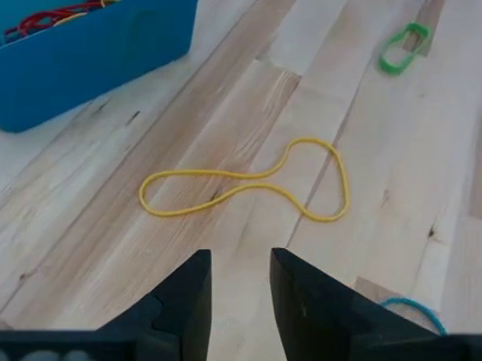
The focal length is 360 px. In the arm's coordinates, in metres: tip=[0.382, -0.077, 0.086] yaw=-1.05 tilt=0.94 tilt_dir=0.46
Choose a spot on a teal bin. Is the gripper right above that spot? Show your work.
Teal bin: at (26, 81)
Where the gripper would land: (216, 339)
Gap right in the image ≈ -0.123 m
Gap up in the image ≈ 0.141 m
Image right, in the arm's axes = (cos(yaw), sin(yaw)) = (cos(-1.05), sin(-1.05)) = (0.498, -0.867)
Image up, in the arm's axes = (-sin(yaw), cos(yaw)) = (0.867, 0.498)
Move = gap right · image right + gap up · image up = -0.123 · (0.498, -0.867) + 0.141 · (0.867, 0.498) = (0.061, 0.177) m
New position = tip + move = (0.382, -0.077) + (0.061, 0.177) = (0.443, 0.100) m
Length of the move = √(0.061² + 0.177²) = 0.187 m
Lined up (within 0.02 m)? 0.187 ≥ 0.02, so no
